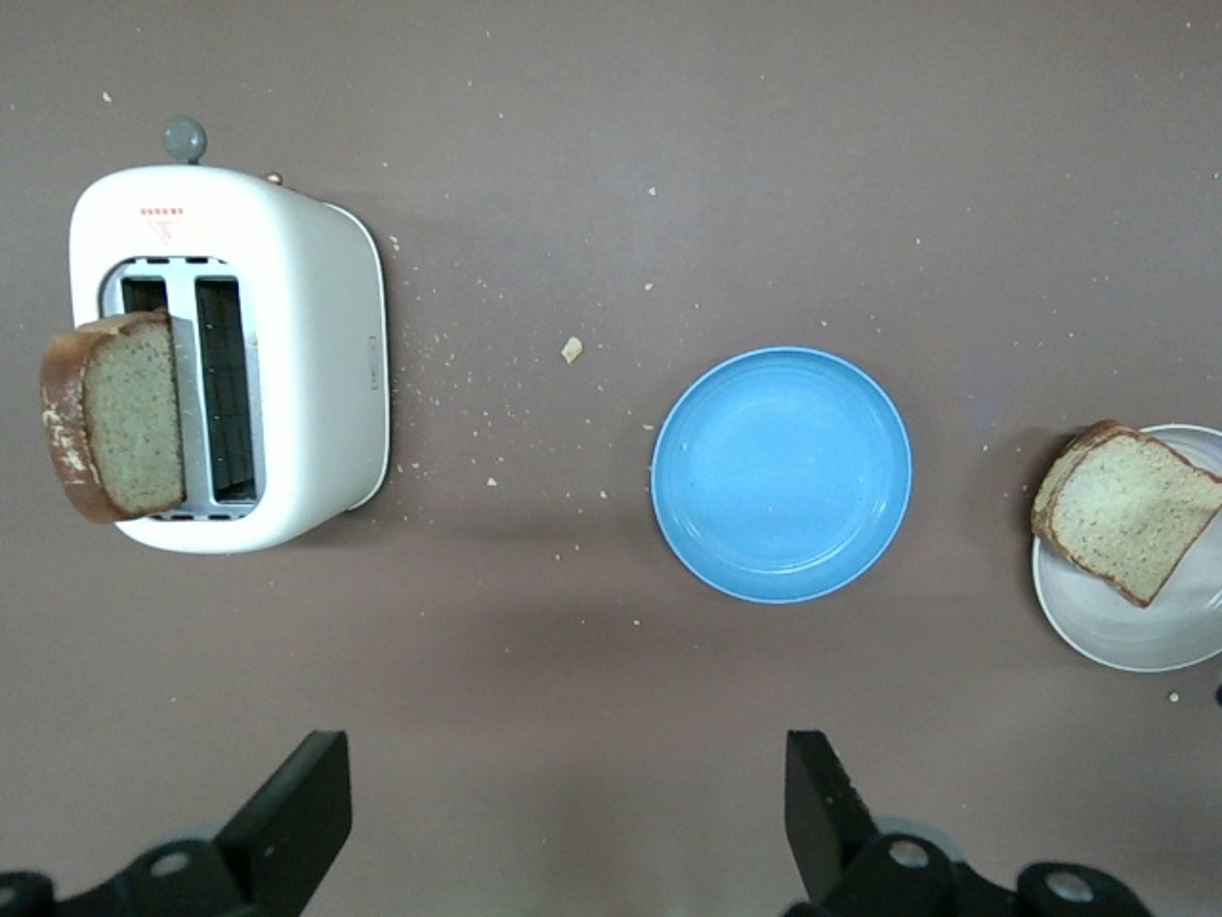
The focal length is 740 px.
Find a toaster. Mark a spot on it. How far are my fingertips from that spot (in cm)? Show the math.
Where the fingertips would meet: pixel (570, 746), depth ≈ 16.4 cm
Toaster: pixel (264, 276), depth ≈ 40.8 cm
Forward = object depth - fingertip depth = 40.8 - 16.4 = 24.4 cm
Right of the fingertips ≈ -18.5 cm
Down from the fingertips ≈ -16.8 cm
Straight-line distance = √(forward² + right² + down²) = √(24.4² + (-18.5)² + (-16.8)²) = 34.9 cm
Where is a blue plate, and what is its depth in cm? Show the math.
Location: (783, 457)
Opposite edges: (652, 475), (911, 475)
Apparent span = 911 - 652 = 259 px
True span ≈ 19.8 cm
Depth = focal length · true span / apparent span = 740 · 19.8 / 259 = 56.6 cm
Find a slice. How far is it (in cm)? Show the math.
Location: (107, 371)
Opposite edges: (103, 319), (119, 521)
Apparent span = √((119 - 103)² + (521 - 319)²) = 203 px
True span ≈ 10.3 cm
Depth = focal length · true span / apparent span = 740 · 10.3 / 203 = 37.5 cm
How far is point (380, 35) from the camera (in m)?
0.53
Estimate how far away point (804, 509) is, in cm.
58.5
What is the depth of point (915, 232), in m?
0.56
